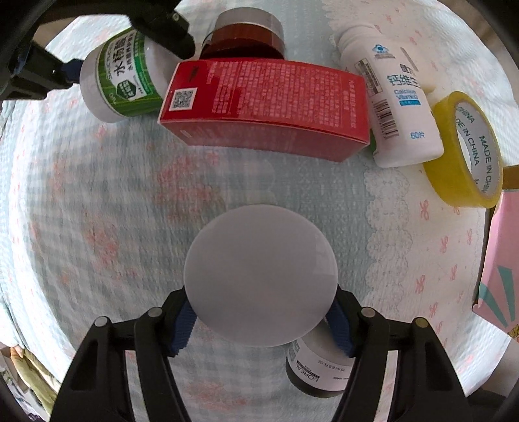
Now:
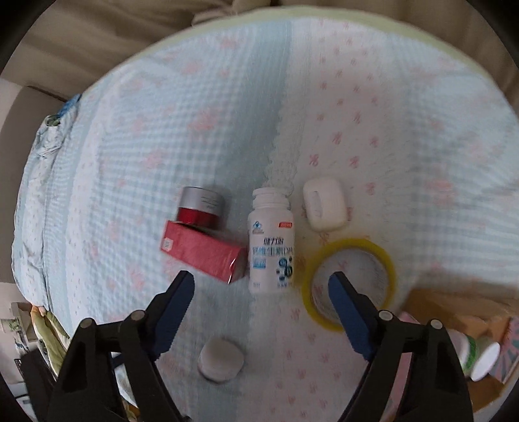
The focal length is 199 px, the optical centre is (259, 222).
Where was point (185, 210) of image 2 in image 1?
[230, 28]
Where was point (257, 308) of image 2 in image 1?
[379, 214]
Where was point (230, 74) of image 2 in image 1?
out of view
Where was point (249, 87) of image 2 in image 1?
out of view
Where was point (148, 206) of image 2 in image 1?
hidden
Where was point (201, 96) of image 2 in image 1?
out of view
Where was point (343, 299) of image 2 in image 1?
on the gripper
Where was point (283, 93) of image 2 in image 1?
out of view
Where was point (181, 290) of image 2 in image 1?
on the gripper
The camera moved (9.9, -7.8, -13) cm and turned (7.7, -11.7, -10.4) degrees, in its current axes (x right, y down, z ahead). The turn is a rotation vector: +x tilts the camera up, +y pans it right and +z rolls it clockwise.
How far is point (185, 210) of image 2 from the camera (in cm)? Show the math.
Same point in image 1: (230, 28)
Lens distortion: too large to triangulate
Depth ≈ 20.9 cm
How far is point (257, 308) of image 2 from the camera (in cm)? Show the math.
Same point in image 1: (379, 214)
Lens distortion: too large to triangulate
Depth ≈ 22.2 cm
